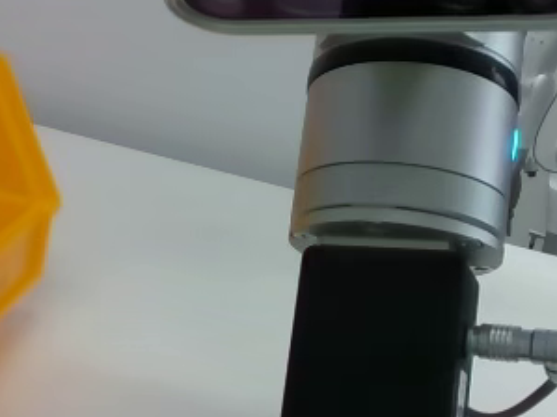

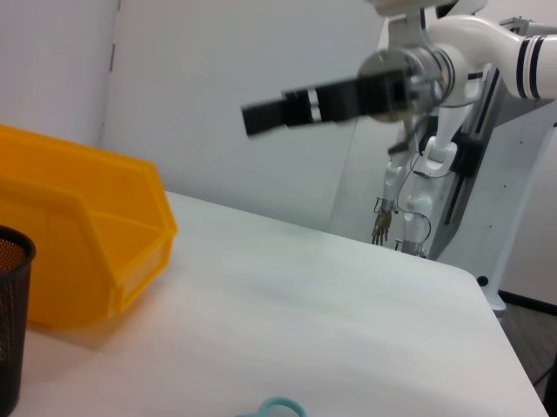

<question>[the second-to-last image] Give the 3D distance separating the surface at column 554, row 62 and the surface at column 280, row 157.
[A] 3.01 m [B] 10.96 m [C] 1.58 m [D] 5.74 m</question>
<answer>C</answer>
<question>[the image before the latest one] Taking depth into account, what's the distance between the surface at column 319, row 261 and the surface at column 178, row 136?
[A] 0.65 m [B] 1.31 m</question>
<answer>A</answer>
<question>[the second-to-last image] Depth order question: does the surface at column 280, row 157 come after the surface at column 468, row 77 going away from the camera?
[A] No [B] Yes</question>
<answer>B</answer>
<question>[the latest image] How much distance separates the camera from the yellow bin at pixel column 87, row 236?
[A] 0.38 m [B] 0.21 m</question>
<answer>A</answer>
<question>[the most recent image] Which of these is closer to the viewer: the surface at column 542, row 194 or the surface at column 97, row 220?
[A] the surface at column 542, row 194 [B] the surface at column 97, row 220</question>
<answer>B</answer>
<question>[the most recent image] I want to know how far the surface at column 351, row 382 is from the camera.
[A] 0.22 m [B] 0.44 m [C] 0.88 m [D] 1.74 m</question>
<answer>B</answer>
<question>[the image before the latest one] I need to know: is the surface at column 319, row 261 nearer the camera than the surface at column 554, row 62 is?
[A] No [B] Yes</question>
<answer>B</answer>
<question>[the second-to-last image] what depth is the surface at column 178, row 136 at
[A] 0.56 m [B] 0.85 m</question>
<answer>B</answer>
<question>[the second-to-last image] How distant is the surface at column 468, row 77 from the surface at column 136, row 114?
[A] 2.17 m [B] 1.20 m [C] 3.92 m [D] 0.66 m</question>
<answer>D</answer>
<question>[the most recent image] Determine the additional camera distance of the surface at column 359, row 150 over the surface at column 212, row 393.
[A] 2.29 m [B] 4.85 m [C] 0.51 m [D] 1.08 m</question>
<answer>A</answer>
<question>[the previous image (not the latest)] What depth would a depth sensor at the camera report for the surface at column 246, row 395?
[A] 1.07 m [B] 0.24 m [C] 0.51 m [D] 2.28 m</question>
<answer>C</answer>
